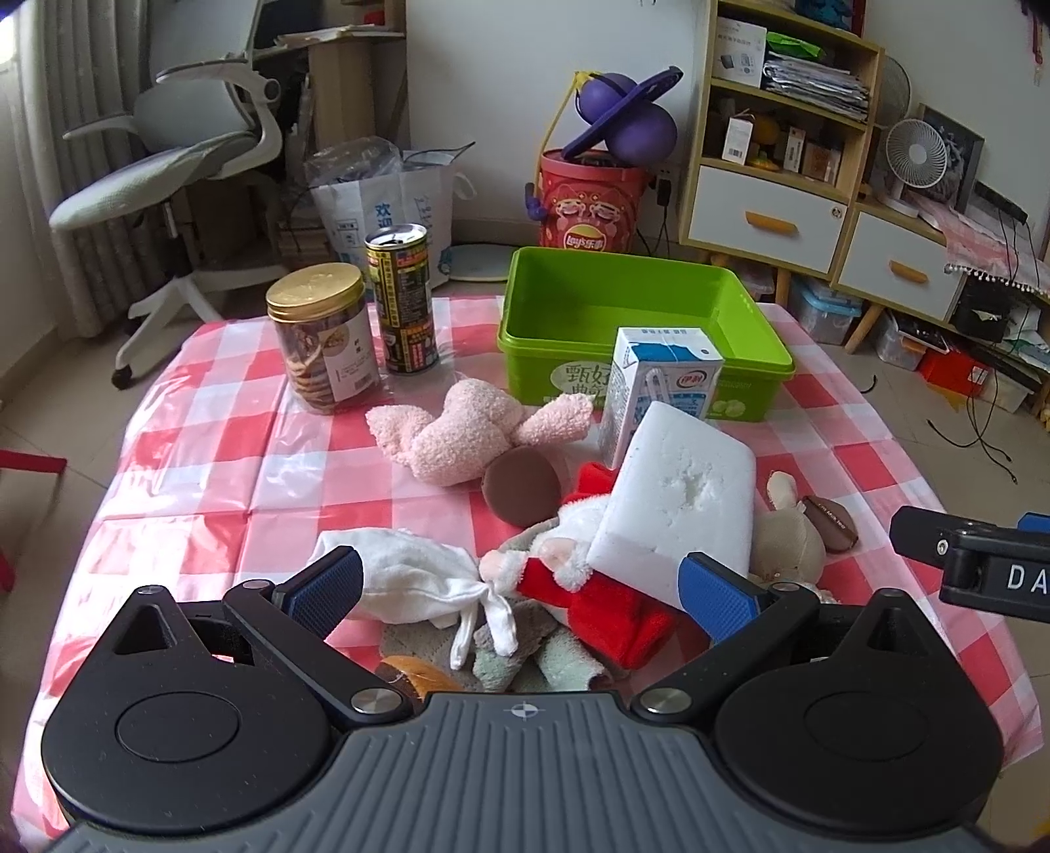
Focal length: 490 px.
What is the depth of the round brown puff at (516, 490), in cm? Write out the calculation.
Physical size ≈ 5.2 cm
Endpoints: (487, 503), (556, 473)
Apparent size = sqrt((556 - 487)^2 + (503 - 473)^2) = 75 px
Depth = focal length * physical size / apparent size = 490 * 5.2 / 75 = 34.0 cm
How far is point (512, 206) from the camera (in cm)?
131.9
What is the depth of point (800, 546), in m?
0.259
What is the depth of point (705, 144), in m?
0.882
